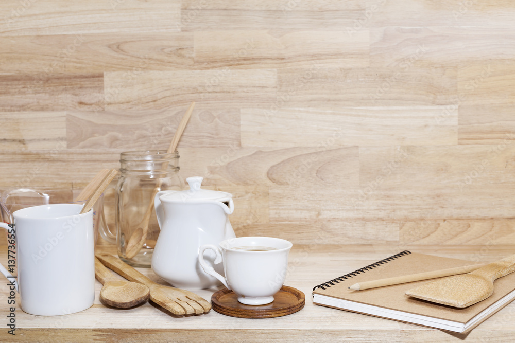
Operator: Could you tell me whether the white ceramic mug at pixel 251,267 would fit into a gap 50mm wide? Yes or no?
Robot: No.
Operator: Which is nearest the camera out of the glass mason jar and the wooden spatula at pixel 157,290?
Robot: The wooden spatula.
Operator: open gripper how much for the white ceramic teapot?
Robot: Around 89mm.
